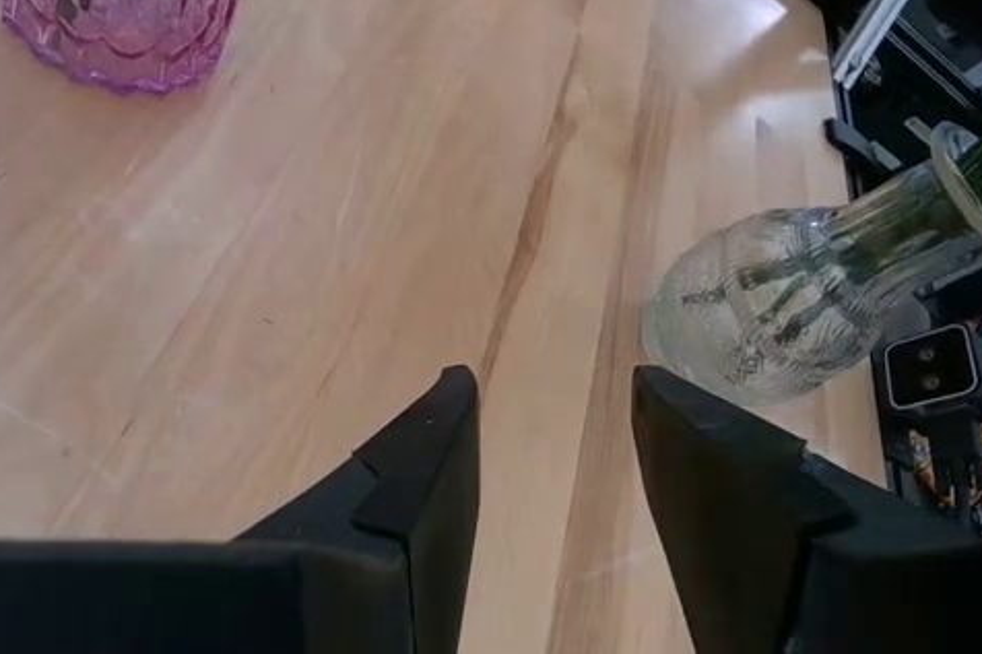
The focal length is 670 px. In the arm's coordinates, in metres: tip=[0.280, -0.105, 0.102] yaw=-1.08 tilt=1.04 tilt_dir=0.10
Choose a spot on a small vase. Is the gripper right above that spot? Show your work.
Small vase: at (780, 293)
Where the gripper would land: (316, 536)
Gap right in the picture: about 0.131 m
Gap up in the picture: about 0.084 m
Picture right, in the arm's axes = (cos(yaw), sin(yaw)) = (cos(-1.08), sin(-1.08)) = (0.471, -0.882)
Picture up, in the arm's axes = (-sin(yaw), cos(yaw)) = (0.882, 0.471)
Move = gap right * picture right + gap up * picture up = 0.131 * (0.471, -0.882) + 0.084 * (0.882, 0.471) = (0.136, -0.076) m
New position = tip + move = (0.280, -0.105) + (0.136, -0.076) = (0.416, -0.181) m
Distance to move = sqrt(0.136^2 + (-0.076)^2) = 0.156 m
Lined up (within 0.02 m)? 0.156 >= 0.02, so no
